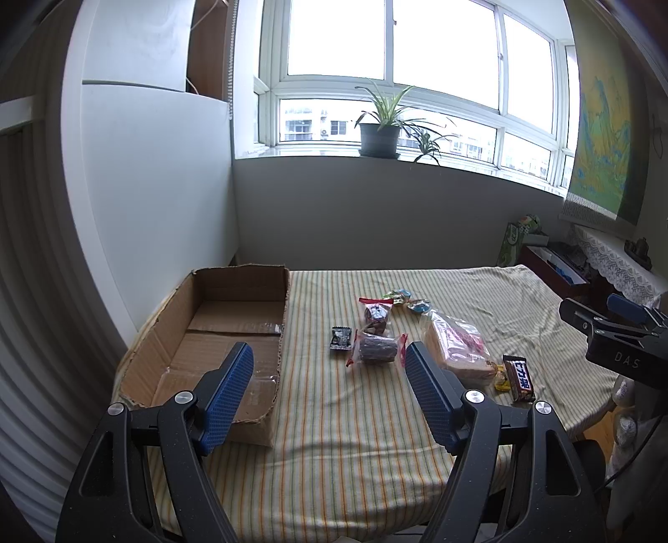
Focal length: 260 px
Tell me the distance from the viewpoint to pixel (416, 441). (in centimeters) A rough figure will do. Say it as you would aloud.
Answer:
Twenty-two centimetres
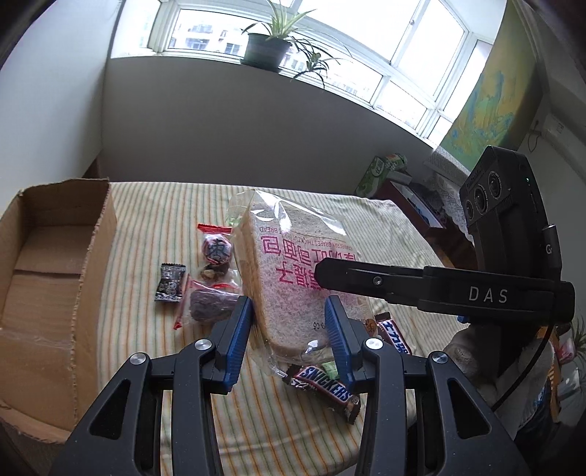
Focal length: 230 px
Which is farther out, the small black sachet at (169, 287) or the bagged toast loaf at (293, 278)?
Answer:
The small black sachet
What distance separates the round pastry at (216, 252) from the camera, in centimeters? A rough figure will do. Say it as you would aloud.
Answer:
Twenty-three centimetres
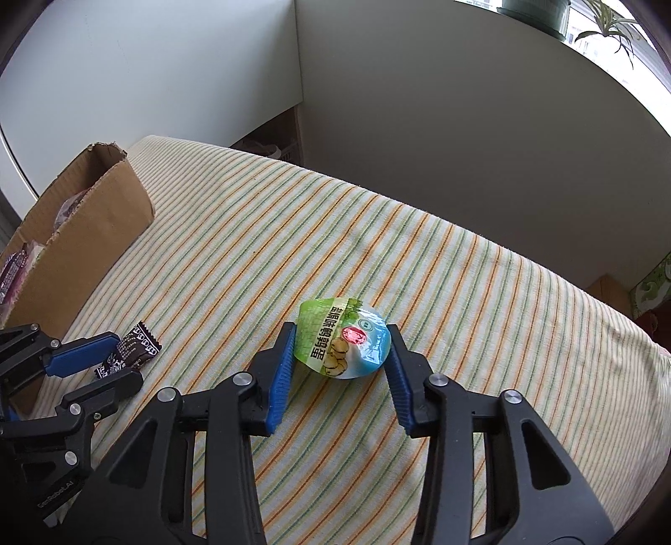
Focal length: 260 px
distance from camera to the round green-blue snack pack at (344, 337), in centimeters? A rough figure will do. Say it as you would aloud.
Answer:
Ten centimetres
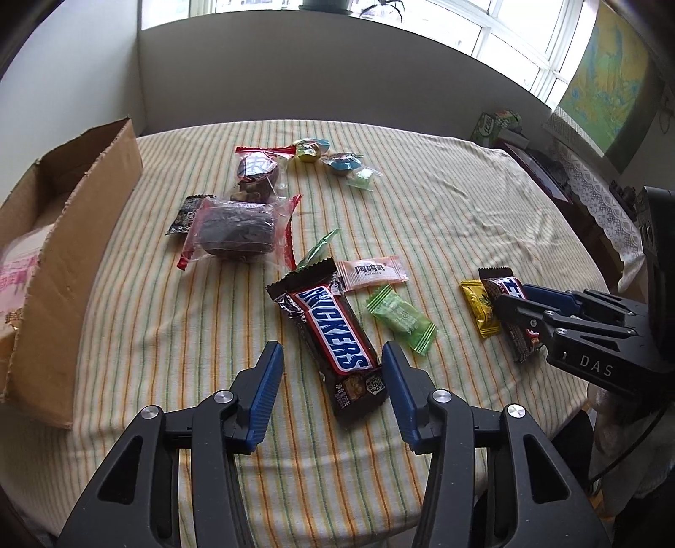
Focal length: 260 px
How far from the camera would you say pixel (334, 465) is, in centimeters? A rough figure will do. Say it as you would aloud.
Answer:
Ten centimetres
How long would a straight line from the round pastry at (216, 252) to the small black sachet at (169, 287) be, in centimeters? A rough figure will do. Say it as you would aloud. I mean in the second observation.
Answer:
Six centimetres
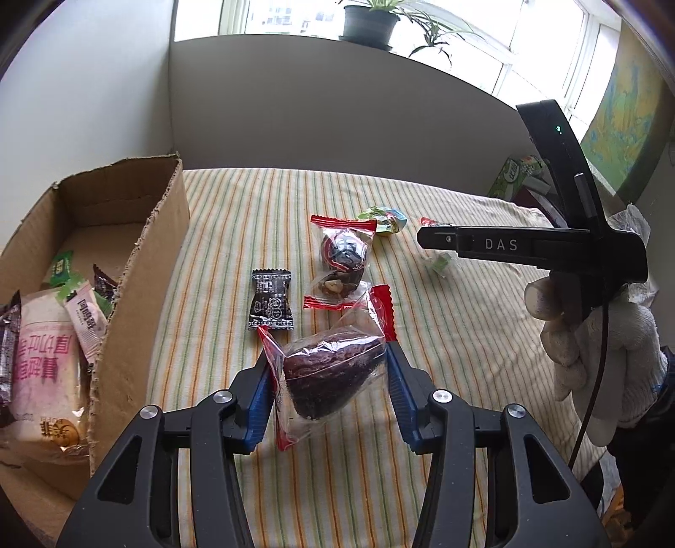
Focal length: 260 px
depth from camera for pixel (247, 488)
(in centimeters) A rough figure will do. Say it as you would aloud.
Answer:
Ten centimetres
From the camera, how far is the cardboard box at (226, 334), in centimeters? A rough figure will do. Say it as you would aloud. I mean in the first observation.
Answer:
Thirty-four centimetres
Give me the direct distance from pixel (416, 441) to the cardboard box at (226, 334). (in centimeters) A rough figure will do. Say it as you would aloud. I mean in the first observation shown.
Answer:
Twenty-eight centimetres
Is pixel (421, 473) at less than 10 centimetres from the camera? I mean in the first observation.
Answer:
No
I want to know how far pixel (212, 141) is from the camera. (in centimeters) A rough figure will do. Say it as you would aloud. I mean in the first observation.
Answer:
Fifty-eight centimetres
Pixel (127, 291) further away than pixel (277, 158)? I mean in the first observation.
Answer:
No
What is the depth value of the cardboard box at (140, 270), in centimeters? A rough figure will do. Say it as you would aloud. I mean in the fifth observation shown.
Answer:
Eleven centimetres
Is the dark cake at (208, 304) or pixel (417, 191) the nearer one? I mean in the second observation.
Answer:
The dark cake at (208, 304)
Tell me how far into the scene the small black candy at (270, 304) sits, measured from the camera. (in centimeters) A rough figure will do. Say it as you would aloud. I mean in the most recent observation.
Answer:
Sixteen centimetres
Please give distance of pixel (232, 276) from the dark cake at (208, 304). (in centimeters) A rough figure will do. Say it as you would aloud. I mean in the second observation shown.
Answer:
Six centimetres
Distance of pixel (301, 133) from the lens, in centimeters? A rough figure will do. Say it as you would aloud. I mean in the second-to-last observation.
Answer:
Twenty-eight centimetres
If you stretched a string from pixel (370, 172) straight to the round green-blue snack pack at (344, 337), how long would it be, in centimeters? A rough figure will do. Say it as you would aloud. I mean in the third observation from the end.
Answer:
Sixty-four centimetres
